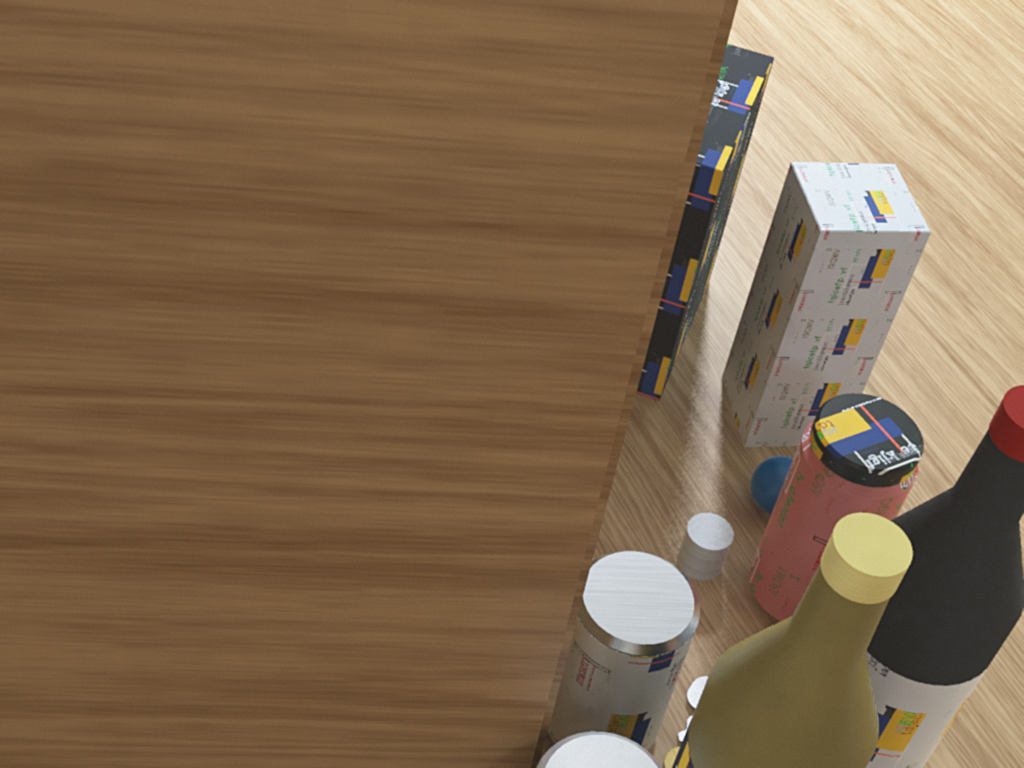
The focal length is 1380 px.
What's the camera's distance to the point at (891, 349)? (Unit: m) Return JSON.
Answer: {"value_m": 1.052}
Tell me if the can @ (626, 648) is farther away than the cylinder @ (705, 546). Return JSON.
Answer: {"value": false}
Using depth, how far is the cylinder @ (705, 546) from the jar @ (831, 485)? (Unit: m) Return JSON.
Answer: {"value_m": 0.114}
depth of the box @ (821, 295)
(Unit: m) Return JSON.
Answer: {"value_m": 0.863}
